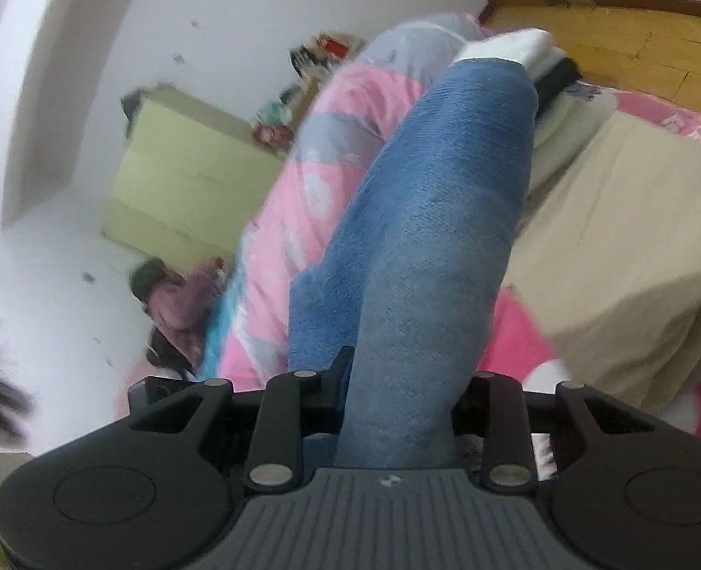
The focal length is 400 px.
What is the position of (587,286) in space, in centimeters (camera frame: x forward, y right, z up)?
(28.9, 18.8, -0.3)

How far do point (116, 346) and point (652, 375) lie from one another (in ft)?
7.769

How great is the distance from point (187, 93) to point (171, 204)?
75.5 centimetres

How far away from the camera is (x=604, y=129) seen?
13.05 inches

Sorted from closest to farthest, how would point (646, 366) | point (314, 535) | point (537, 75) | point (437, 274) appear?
point (314, 535), point (437, 274), point (646, 366), point (537, 75)

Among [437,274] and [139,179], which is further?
[139,179]

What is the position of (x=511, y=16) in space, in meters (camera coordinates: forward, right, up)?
(1.906, 0.918, 1.590)

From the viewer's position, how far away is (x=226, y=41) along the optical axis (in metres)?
2.192

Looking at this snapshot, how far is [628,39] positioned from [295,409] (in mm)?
1655

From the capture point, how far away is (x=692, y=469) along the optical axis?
45mm

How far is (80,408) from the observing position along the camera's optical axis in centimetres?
162.8

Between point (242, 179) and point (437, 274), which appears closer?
point (437, 274)

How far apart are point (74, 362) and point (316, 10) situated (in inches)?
96.09

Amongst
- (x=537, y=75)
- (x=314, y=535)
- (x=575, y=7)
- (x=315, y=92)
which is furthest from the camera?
(x=315, y=92)

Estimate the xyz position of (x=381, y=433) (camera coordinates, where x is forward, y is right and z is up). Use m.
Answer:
(0.082, 0.006, -0.031)

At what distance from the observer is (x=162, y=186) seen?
2327 millimetres

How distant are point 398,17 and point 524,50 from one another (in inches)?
89.53

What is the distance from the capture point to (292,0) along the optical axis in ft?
6.760

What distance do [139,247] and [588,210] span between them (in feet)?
9.183

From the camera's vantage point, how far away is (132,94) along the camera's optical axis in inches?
82.99

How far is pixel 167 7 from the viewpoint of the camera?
2.011 m

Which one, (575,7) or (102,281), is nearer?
(575,7)

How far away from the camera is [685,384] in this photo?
8.53 inches
